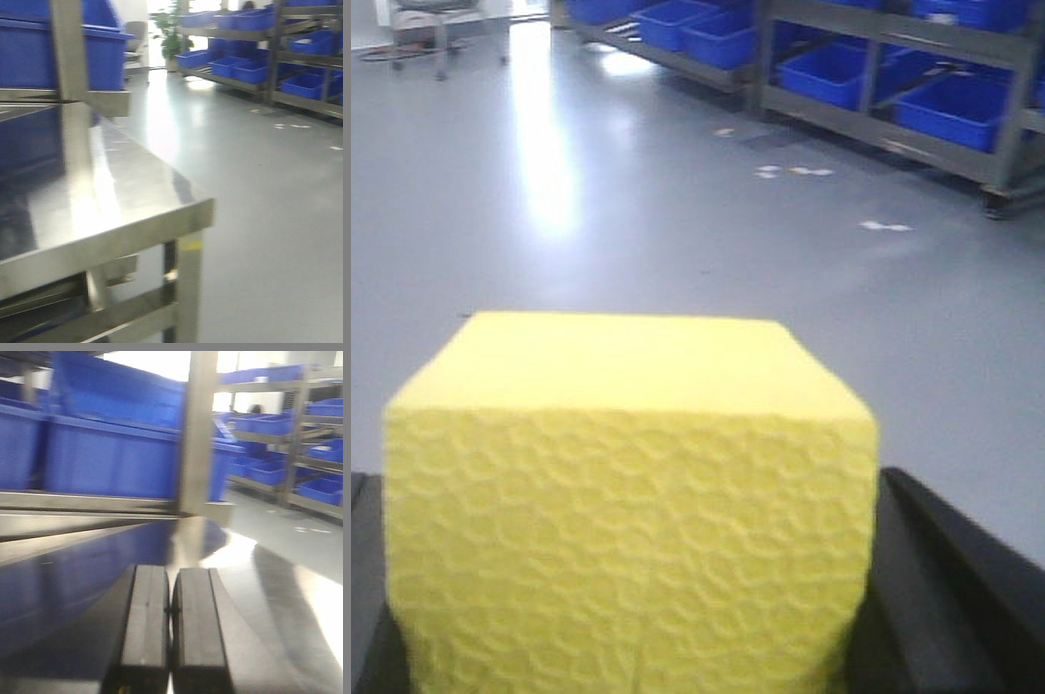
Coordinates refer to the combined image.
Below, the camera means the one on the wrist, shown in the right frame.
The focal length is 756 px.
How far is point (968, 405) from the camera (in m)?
1.725
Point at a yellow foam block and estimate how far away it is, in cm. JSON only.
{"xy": [626, 435], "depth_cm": 7.9}
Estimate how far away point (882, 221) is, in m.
2.576
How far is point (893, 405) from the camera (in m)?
1.731
